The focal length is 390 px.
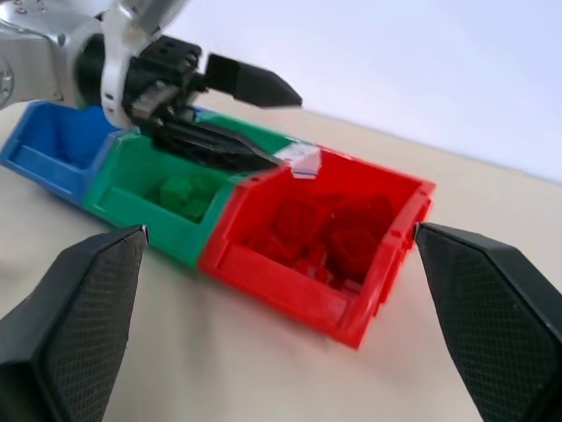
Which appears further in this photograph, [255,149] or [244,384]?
[255,149]

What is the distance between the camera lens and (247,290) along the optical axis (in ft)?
0.86

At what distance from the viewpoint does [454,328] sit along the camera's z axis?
3.32 inches

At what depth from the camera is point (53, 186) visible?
32.2cm

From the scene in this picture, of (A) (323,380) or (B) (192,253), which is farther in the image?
(B) (192,253)

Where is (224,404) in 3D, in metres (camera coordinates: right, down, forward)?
(-0.030, 0.104, 0.207)

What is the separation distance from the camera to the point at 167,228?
28.4 centimetres

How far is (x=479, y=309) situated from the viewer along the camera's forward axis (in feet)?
0.25

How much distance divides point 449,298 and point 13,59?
10.44 inches

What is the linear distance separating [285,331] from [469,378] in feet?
0.62

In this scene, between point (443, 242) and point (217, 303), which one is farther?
point (217, 303)

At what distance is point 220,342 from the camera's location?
0.24 metres

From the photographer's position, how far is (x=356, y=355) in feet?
0.81

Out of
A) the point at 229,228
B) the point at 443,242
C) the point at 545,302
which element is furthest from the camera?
the point at 229,228

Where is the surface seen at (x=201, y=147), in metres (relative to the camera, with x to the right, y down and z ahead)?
(-0.054, -0.042, 0.258)

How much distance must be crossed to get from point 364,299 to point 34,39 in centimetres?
25.2

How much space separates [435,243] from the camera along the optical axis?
9.3cm

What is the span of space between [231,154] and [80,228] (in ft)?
0.54

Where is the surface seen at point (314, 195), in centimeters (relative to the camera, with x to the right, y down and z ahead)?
(3.0, -1.6, 37.8)

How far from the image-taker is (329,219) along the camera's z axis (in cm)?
33.1

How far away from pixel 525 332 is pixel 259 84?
0.26 m

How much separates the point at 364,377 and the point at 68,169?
28.5 cm

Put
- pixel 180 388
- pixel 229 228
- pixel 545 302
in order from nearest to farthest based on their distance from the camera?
1. pixel 545 302
2. pixel 180 388
3. pixel 229 228
